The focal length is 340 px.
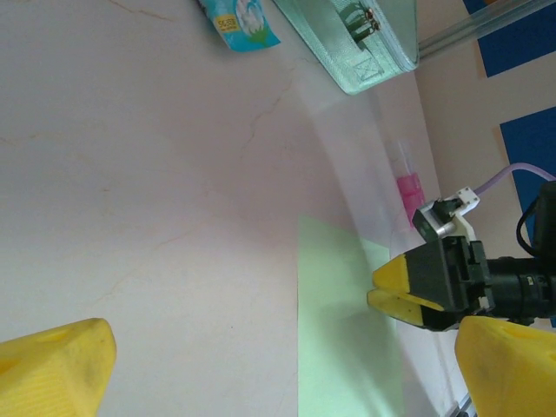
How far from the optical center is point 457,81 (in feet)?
2.545

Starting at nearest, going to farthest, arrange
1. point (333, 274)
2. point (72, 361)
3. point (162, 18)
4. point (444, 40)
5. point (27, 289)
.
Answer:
1. point (72, 361)
2. point (27, 289)
3. point (162, 18)
4. point (333, 274)
5. point (444, 40)

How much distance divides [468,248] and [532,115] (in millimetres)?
553

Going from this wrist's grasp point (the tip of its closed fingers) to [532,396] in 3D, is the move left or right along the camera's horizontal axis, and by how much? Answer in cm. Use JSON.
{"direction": "right", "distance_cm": 4.9}

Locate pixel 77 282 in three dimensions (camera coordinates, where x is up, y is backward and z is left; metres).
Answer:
(-0.038, -0.172, 0.102)

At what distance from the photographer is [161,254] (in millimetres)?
210

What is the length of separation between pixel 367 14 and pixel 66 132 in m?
0.321

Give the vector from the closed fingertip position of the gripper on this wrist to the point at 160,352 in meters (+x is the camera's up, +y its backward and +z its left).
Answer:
(-0.049, -0.103, 0.070)

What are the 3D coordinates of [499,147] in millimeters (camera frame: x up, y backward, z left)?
(128, -711, -465)

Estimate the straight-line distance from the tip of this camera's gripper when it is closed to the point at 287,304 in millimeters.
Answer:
199

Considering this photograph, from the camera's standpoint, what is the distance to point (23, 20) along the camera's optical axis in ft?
0.590

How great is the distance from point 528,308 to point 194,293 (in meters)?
0.292

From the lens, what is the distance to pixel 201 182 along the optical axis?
246mm

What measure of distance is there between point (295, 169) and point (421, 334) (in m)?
0.320

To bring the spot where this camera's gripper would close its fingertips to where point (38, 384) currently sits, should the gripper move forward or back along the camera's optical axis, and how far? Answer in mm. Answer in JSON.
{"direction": "back", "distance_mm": 26}

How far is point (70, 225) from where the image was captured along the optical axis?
17.6cm

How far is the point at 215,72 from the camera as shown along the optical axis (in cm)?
28.2

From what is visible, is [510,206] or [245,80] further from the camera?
[510,206]

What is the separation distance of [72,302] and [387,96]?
575 millimetres

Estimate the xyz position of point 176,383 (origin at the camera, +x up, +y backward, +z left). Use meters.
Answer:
(-0.103, -0.199, 0.060)

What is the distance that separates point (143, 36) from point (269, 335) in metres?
0.237

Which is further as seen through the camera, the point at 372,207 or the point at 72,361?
the point at 372,207

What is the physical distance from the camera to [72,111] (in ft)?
0.618

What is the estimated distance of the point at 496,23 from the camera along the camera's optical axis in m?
0.722

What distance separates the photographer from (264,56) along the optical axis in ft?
1.113

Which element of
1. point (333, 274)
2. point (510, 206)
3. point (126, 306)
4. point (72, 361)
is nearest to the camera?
point (72, 361)

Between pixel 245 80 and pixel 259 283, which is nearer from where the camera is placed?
pixel 259 283
